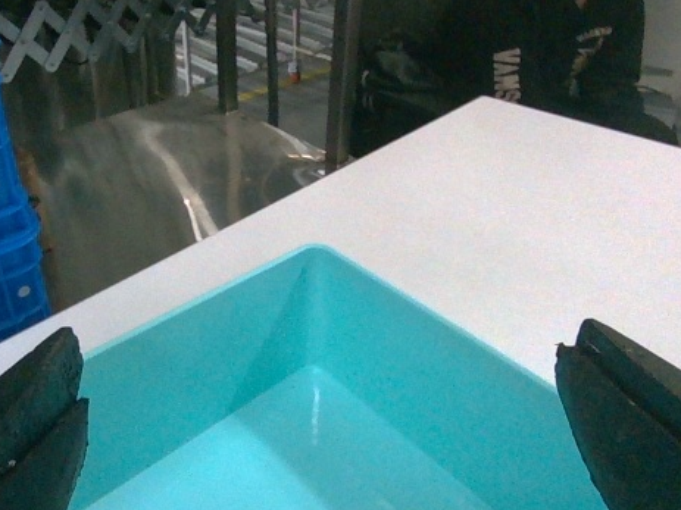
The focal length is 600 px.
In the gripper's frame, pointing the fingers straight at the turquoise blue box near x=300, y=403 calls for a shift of 8 mm to the right and 245 mm down.
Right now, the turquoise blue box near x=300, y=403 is 314 mm from the gripper tips.
